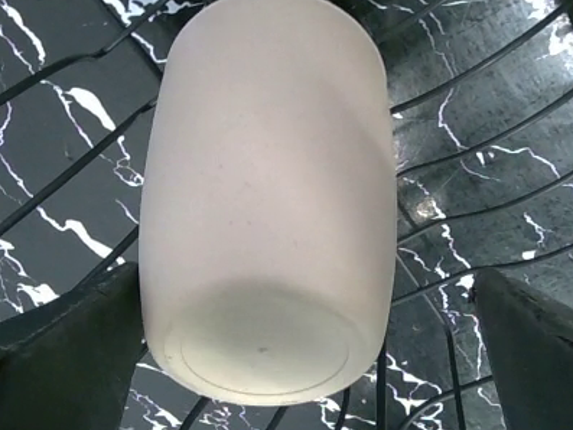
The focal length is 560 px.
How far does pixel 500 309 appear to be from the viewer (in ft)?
0.41

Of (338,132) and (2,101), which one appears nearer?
(338,132)

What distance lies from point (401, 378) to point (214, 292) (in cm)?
22.4

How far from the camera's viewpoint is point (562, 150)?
22.7cm

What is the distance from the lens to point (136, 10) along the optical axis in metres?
0.23

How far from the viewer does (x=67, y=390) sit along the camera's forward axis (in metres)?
0.11

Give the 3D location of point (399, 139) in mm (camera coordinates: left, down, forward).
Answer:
(-49, -33, 239)

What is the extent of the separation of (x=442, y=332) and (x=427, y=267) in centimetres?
4.3

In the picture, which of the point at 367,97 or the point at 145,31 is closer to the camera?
the point at 367,97

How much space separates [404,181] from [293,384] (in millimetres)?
136

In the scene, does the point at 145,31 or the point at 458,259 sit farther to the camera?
the point at 458,259

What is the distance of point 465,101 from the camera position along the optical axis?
0.23 meters

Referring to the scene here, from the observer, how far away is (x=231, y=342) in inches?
4.92

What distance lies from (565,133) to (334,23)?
11.8 cm

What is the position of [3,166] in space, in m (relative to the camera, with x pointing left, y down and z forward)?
(0.140, -0.024, 0.286)

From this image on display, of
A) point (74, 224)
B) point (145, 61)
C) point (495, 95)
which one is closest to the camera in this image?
point (495, 95)

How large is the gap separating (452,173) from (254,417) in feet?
0.66

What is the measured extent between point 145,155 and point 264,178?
6.22 inches

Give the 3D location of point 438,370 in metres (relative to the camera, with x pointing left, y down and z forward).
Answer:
(-0.083, 0.085, 0.304)

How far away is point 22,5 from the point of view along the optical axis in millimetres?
240

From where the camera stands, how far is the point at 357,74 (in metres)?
0.16

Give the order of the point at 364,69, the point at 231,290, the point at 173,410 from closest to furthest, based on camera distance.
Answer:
the point at 231,290, the point at 364,69, the point at 173,410

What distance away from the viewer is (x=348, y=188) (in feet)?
0.42
